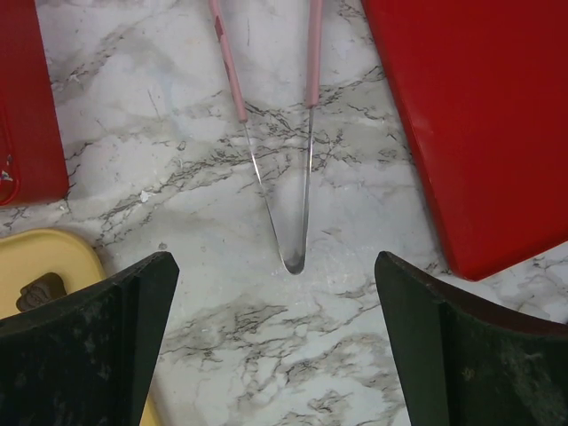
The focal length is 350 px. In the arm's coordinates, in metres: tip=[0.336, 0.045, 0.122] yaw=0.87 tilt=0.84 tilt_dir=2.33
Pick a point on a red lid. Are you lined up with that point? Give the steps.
Red lid: at (479, 116)
Going straight down, the gripper lands at: (263, 237)
Offset right in the picture ≈ 0.168 m
Offset up in the picture ≈ 0.088 m
Picture right, in the arm's axes = (cos(yaw), sin(yaw)) = (cos(0.87), sin(0.87)) = (0.645, 0.764)
Picture up, in the arm's axes = (-sin(yaw), cos(yaw)) = (-0.764, 0.645)
Move = offset right × picture right + offset up × picture up = 0.168 × (0.645, 0.764) + 0.088 × (-0.764, 0.645) = (0.041, 0.185) m
Target = tip + move = (0.336, 0.045) + (0.041, 0.185) = (0.377, 0.230) m
Distance to move = √(0.041² + 0.185²) = 0.189 m
Lined up (within 0.02 m)? 0.189 ≥ 0.02, so no
